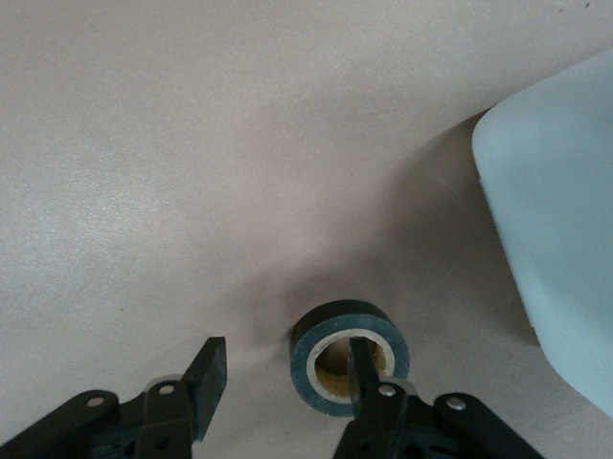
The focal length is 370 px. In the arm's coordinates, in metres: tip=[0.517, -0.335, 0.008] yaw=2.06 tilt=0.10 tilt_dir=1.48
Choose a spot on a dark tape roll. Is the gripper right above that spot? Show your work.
Dark tape roll: at (316, 335)
Spot straight below the gripper: (286, 373)
Gap right in the image ≈ 0.014 m
Gap up in the image ≈ 0.018 m
Image right, in the arm's axes = (cos(yaw), sin(yaw)) = (cos(2.06), sin(2.06)) = (-0.470, 0.883)
Image up, in the arm's axes = (-sin(yaw), cos(yaw)) = (-0.883, -0.470)
Move = gap right × image right + gap up × image up = 0.014 × (-0.470, 0.883) + 0.018 × (-0.883, -0.470) = (-0.022, 0.004) m
Goal = tip + move = (0.517, -0.335) + (-0.022, 0.004) = (0.495, -0.331) m
Distance to move = √((-0.022)² + 0.004²) = 0.022 m
Lined up (within 0.02 m)? 0.022 ≥ 0.02, so no
